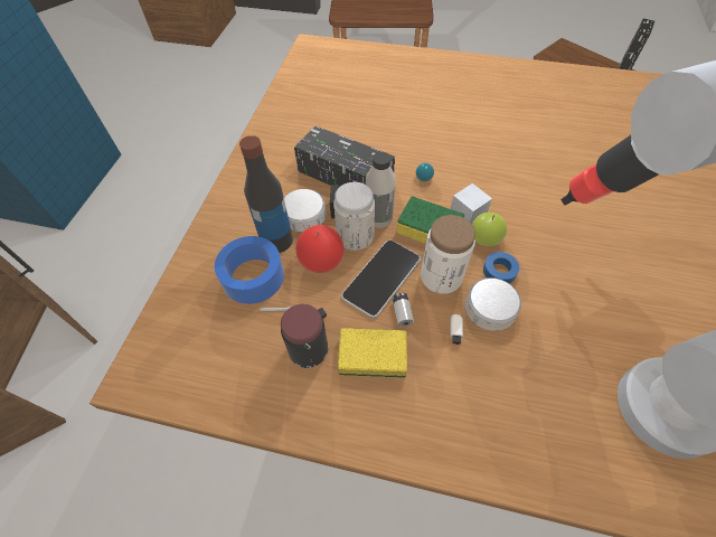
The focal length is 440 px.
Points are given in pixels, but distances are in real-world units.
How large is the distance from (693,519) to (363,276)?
1.833 ft

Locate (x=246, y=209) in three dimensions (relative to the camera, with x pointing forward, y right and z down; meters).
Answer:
(0.866, -0.220, -0.116)

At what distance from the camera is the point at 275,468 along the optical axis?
4.240ft

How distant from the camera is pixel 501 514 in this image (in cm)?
121.8

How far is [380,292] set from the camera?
2.447ft

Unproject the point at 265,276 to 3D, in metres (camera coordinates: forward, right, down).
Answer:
(0.720, -0.152, 0.014)

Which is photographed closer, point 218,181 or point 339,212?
point 339,212

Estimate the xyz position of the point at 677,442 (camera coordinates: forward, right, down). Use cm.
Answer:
(58.0, 42.3, 23.0)

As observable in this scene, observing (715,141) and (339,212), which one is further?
(339,212)

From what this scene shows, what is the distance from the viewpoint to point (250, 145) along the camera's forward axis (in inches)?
24.64

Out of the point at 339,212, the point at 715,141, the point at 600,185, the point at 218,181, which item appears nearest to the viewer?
the point at 715,141

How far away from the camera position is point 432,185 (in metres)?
0.895

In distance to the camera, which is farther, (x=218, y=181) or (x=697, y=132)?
(x=218, y=181)

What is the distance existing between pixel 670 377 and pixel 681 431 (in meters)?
0.108

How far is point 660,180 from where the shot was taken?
0.893m

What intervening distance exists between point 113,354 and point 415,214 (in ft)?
4.058

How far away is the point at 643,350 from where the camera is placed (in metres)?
0.689

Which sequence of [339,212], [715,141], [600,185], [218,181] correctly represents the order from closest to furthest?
[715,141]
[600,185]
[339,212]
[218,181]

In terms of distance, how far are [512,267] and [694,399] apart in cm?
31.4

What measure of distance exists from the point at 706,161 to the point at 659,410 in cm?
34.3

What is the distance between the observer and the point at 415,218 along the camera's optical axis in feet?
2.620

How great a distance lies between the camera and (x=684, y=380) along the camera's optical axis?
52.2cm

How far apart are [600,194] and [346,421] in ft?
1.560
